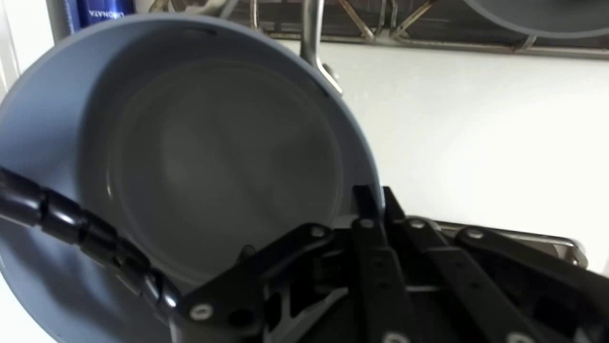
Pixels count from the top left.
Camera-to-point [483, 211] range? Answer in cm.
35.6
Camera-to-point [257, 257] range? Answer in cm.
10.6
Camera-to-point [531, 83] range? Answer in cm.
30.9
